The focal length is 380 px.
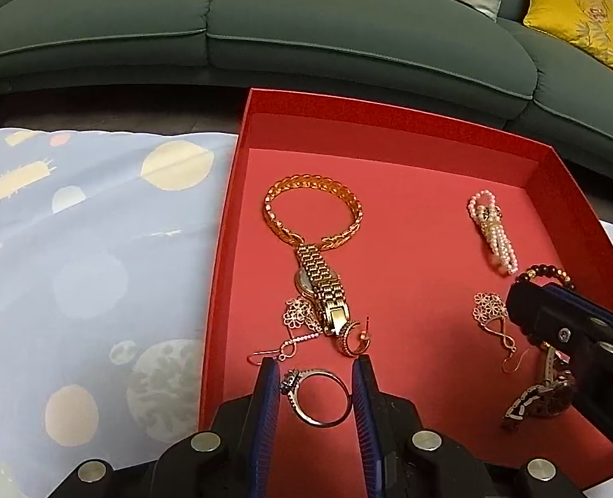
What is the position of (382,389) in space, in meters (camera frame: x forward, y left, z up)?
(0.168, -0.036, -0.066)

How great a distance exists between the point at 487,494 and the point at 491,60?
821 millimetres

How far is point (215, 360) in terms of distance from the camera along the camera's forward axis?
13.5 centimetres

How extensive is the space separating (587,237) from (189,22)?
0.739 meters

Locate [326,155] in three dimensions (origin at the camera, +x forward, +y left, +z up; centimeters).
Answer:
(26.9, -1.4, 6.7)

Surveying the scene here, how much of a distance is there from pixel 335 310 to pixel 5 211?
229 mm

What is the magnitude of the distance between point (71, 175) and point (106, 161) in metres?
0.027

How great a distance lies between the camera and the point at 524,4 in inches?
34.70

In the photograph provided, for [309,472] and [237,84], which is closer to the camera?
[309,472]

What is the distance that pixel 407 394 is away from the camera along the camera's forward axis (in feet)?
0.552

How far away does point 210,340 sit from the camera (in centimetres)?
12.7

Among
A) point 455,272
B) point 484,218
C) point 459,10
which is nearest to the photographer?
point 455,272

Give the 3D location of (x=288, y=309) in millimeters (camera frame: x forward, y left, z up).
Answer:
(186, 9, -30)

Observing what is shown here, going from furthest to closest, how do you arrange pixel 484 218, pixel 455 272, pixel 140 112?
pixel 140 112 → pixel 484 218 → pixel 455 272

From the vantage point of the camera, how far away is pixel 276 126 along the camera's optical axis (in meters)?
0.249

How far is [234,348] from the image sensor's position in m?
0.170

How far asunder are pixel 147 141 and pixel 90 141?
51mm

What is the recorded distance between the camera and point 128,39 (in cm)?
62.7

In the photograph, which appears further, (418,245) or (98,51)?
(98,51)

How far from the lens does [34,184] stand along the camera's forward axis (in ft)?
0.713

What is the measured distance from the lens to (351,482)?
13.8 cm

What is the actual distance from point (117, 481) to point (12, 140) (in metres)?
0.325

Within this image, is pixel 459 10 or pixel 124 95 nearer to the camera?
pixel 459 10
